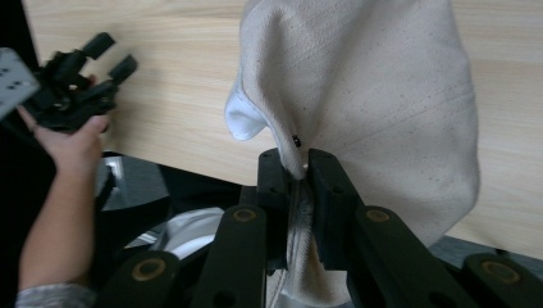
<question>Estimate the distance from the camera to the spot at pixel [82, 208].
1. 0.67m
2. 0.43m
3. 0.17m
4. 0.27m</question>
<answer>2.</answer>
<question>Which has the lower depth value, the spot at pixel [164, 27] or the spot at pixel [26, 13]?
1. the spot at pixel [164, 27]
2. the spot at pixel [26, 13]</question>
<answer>1.</answer>
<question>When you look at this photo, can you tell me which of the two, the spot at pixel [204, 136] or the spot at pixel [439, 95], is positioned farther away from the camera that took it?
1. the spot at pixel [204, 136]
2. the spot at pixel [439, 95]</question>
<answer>1.</answer>
